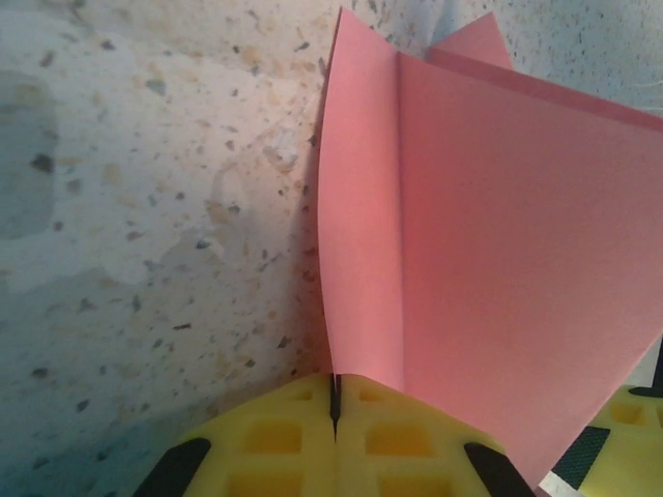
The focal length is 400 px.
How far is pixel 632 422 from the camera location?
0.435 ft

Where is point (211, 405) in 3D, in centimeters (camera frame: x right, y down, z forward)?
(-2.3, 3.1, 7.9)

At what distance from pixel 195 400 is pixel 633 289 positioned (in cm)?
9.8

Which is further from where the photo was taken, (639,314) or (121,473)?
(639,314)

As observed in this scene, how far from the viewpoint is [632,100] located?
0.25 m

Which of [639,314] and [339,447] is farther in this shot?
[639,314]

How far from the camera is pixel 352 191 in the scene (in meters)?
0.09

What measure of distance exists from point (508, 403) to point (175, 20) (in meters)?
0.12

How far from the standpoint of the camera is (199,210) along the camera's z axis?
70 mm

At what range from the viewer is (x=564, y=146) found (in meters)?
0.09

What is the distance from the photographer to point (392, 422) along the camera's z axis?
6.9cm

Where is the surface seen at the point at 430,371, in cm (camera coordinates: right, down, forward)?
(2.8, 3.5, 11.4)

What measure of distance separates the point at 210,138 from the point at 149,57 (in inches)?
0.59

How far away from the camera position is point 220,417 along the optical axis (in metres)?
0.07

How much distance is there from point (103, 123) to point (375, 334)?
0.08 m

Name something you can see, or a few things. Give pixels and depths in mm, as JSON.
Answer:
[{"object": "paper plane", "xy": [497, 259], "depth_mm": 101}]

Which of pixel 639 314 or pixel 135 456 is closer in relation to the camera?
pixel 135 456

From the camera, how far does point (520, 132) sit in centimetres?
9.3
